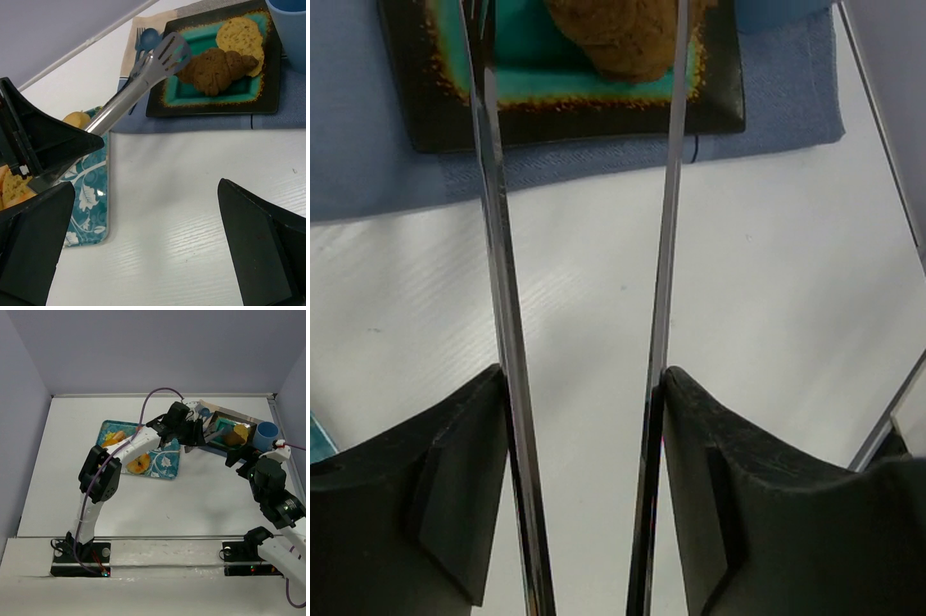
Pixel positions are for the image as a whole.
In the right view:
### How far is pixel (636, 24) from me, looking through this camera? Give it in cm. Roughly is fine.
23 cm

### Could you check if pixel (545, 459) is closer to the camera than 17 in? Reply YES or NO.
YES

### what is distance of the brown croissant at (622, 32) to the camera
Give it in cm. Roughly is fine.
23 cm

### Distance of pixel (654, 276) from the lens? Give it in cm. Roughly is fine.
32 cm

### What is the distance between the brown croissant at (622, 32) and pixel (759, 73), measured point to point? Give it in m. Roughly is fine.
0.15 m

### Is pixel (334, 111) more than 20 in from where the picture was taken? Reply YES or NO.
NO

